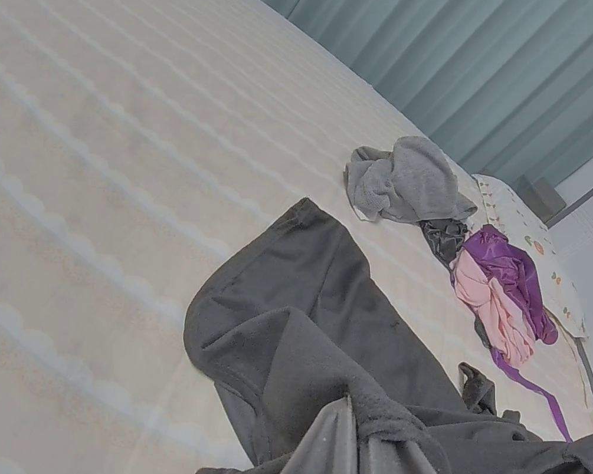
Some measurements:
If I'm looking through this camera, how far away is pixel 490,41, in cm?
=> 111.5 cm
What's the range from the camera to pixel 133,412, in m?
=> 0.170 m
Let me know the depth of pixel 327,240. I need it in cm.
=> 35.7 cm
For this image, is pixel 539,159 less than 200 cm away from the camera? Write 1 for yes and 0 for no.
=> 1
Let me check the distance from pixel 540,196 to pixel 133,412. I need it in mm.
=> 1732 mm
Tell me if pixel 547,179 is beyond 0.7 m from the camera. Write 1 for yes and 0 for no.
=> 1
